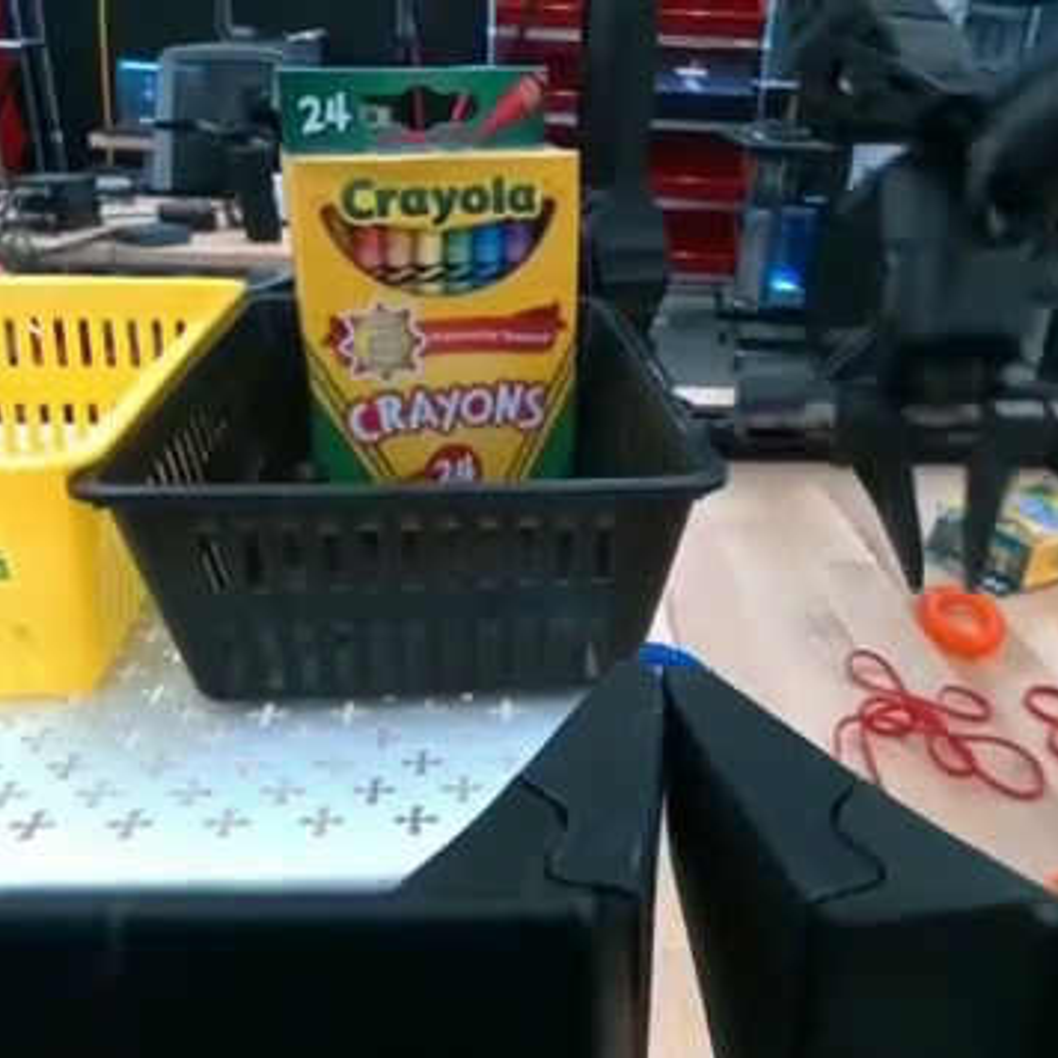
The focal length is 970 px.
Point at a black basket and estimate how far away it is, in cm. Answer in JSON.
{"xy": [393, 509], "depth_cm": 16.8}
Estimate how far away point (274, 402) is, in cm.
28.8
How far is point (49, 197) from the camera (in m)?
1.848
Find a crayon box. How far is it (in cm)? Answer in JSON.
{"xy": [432, 283], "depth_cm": 24.7}
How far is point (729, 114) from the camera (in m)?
3.742
